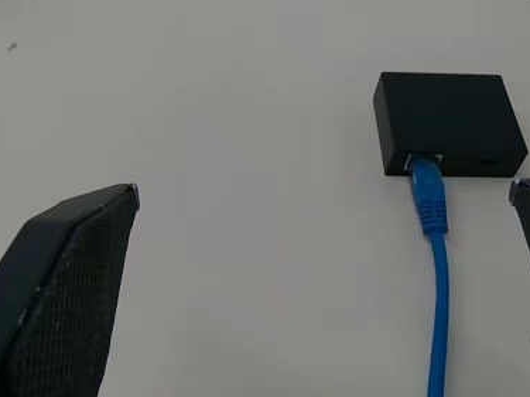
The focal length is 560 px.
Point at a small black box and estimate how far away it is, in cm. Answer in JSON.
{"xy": [454, 117], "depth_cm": 23.0}
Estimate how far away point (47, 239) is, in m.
0.072
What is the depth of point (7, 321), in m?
0.060
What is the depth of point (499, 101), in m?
0.237
